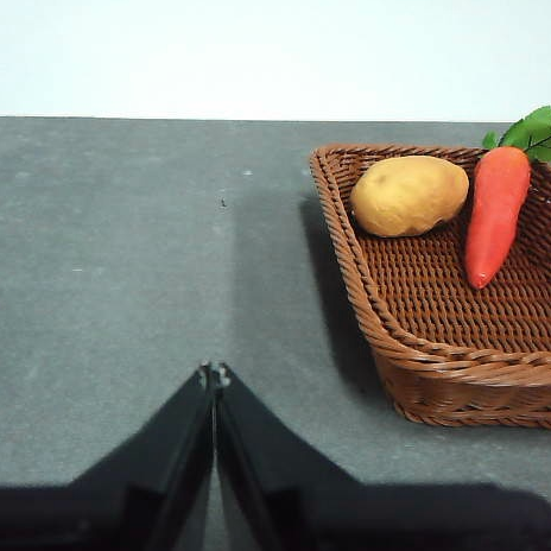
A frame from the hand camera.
I'm trying to figure out if the wicker basket or the orange carrot seen at (502, 171) is closer to the camera. Which?

The wicker basket.

How far does the potato lie from the point of view of this shot in cm? A rough figure will do.

40 centimetres.

How long does the potato measure from end to end in cm? A rough figure will do.

9 centimetres.

the potato broader than 10 centimetres
Return a boolean.

False

